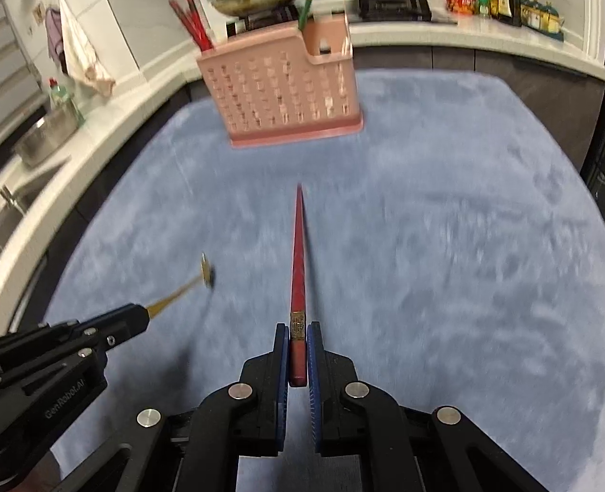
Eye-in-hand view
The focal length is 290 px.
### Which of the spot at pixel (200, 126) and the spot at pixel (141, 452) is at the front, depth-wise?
the spot at pixel (141, 452)

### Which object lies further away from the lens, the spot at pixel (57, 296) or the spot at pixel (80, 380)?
the spot at pixel (57, 296)

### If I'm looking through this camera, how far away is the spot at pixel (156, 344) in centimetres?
~23.2 cm

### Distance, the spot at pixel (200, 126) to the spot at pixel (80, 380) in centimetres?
~49.6 cm

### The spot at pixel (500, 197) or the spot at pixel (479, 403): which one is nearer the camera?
the spot at pixel (479, 403)

